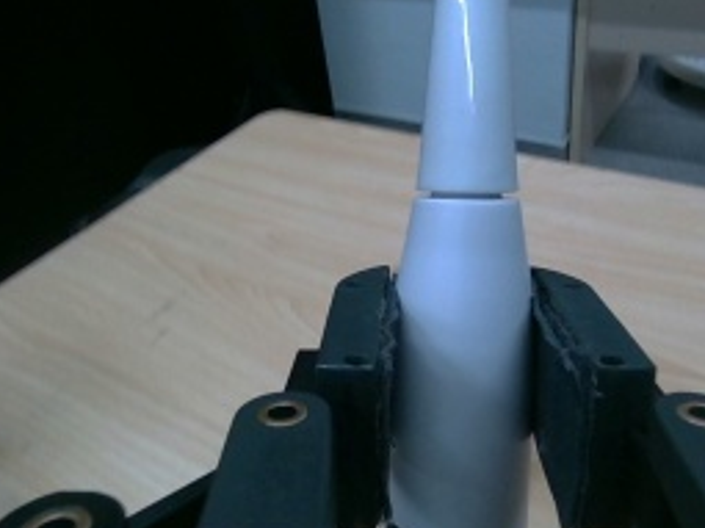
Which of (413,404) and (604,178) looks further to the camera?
(604,178)

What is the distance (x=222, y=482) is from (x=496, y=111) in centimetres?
6.6

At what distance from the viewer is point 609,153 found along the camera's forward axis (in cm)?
160.5

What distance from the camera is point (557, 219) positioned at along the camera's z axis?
0.44 metres

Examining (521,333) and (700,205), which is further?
(700,205)

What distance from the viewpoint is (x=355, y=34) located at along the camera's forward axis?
170.8cm

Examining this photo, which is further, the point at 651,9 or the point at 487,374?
the point at 651,9

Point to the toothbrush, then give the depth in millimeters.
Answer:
(460,363), 90 millimeters

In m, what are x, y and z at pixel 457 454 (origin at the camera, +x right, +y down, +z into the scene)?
(0.016, 0.030, 0.091)

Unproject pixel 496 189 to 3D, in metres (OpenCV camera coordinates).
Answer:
(0.022, -0.012, 0.092)

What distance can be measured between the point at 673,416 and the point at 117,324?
416 mm

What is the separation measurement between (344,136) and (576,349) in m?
0.54

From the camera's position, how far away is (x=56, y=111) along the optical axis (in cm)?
136.4

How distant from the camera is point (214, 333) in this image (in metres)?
0.41

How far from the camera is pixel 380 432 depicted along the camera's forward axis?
0.08 meters

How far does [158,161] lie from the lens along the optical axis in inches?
63.44

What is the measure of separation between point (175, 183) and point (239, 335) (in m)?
0.23

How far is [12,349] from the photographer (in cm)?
43.0
